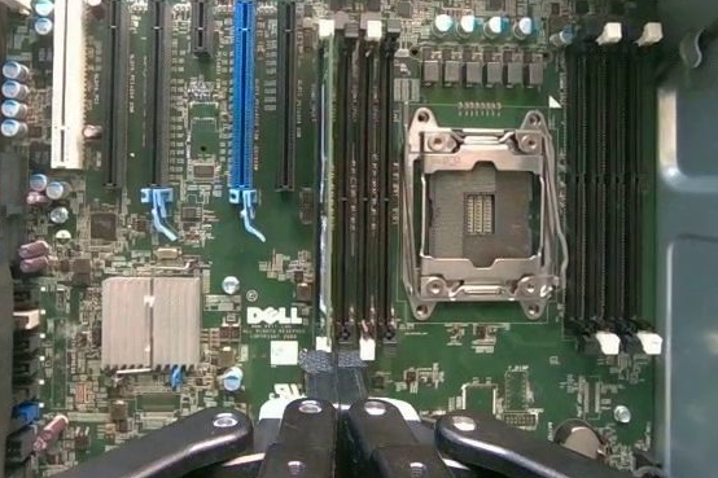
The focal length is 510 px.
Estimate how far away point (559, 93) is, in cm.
25.8
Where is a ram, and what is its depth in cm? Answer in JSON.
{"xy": [325, 184], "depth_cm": 24.6}
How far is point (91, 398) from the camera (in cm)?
24.6
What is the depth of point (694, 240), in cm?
23.6
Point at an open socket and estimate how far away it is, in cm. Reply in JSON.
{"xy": [482, 210], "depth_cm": 25.3}
